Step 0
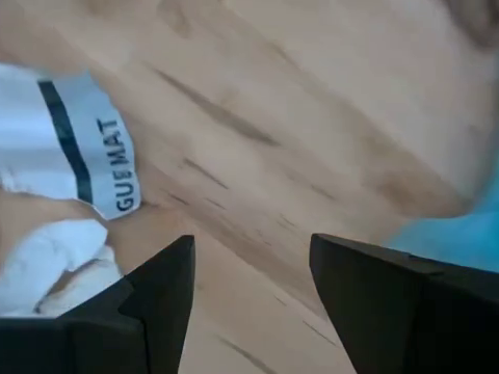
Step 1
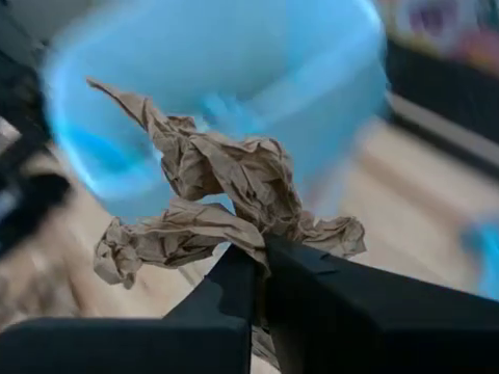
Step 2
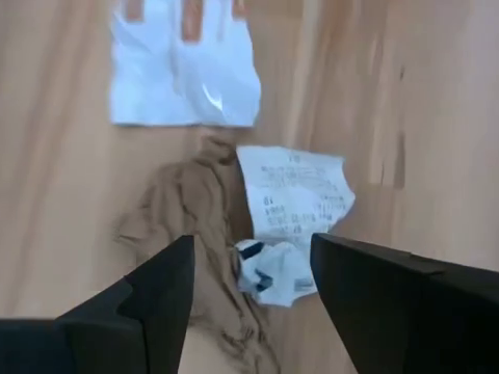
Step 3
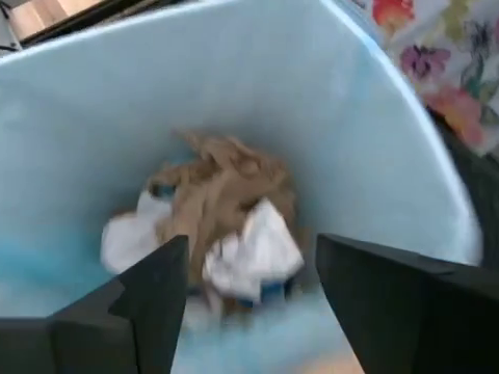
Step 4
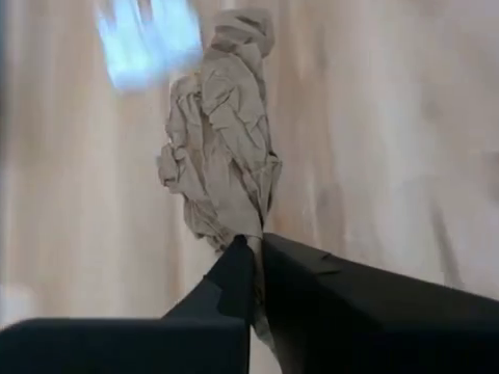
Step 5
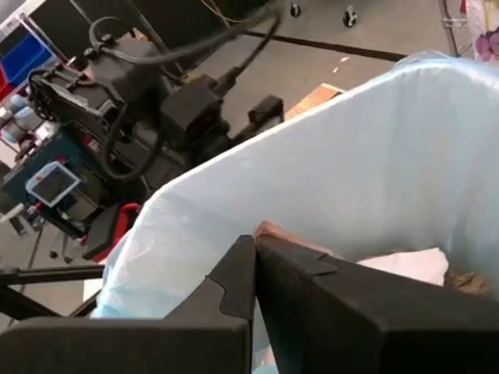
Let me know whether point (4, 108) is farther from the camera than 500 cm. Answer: No
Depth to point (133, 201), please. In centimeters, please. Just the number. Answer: 256.6
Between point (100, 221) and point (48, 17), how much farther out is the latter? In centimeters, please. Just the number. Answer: 148.8
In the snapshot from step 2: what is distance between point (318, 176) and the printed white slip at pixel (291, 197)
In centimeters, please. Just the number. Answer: 1.9
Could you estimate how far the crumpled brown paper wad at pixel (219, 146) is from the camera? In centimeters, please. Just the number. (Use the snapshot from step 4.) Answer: 11.6
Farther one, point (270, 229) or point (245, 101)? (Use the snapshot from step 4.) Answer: point (270, 229)
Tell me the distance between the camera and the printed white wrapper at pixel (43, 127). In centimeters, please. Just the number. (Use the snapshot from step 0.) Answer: 17.1
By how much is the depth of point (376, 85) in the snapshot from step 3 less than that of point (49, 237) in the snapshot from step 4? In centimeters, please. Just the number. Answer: 4.0
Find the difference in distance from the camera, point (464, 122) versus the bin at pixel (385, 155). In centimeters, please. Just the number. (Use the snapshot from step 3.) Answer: 100.9
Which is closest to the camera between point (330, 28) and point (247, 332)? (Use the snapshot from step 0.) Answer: point (247, 332)
